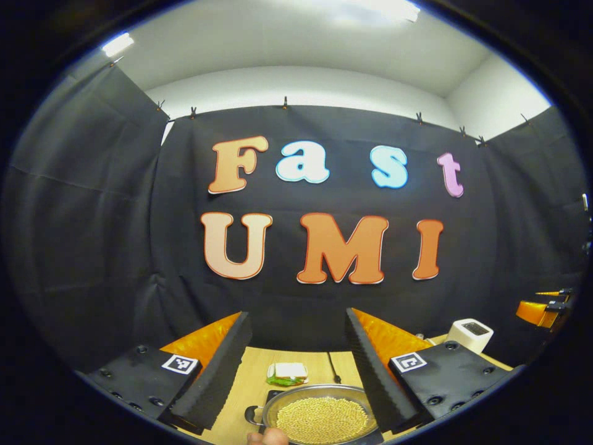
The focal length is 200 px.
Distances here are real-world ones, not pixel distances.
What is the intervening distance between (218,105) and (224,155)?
0.736 metres

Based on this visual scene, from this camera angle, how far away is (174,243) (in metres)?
0.855

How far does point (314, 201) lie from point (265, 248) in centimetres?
29.6

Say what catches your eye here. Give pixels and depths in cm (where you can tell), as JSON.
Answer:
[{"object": "round metal pot", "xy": [323, 390]}, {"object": "white-and-green block", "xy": [286, 372], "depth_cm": 49.6}, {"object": "small dark handle", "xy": [251, 415]}]

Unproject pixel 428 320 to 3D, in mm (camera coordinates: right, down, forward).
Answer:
(634, 524, 671)

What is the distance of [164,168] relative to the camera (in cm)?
86.4

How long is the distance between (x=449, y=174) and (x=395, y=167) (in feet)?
1.095

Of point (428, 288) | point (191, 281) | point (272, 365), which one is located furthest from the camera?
point (191, 281)

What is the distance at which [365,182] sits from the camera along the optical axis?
79.0 cm

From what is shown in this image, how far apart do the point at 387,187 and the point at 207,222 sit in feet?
2.689

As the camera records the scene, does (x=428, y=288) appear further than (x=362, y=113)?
No

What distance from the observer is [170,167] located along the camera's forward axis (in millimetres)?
883

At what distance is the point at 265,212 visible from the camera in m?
0.813

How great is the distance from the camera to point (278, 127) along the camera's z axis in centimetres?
89.6

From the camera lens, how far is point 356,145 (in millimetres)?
828

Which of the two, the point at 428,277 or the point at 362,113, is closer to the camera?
the point at 428,277

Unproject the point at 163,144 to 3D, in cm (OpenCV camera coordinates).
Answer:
(-75.2, -50.5, 85.5)

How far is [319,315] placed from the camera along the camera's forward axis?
2.379 feet
